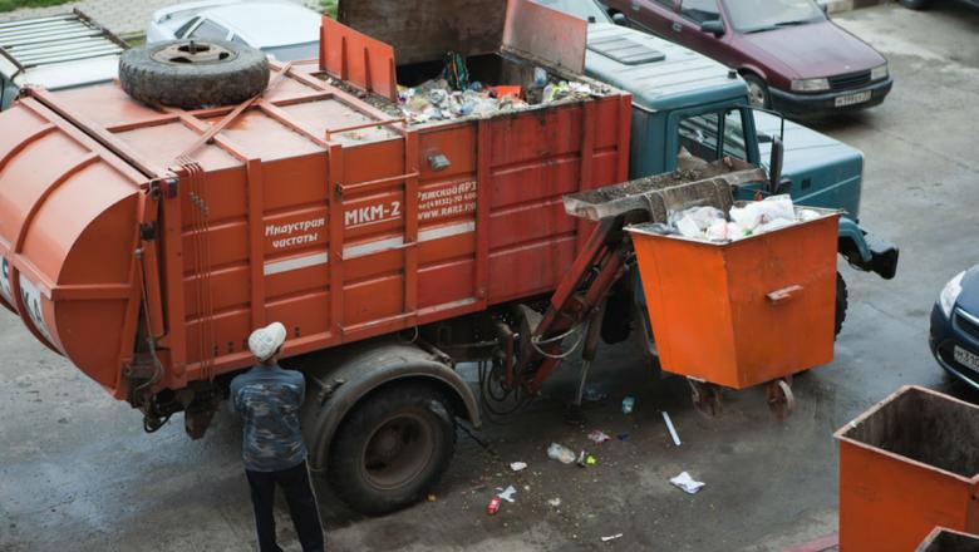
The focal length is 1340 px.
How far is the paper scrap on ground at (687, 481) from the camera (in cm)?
859.4
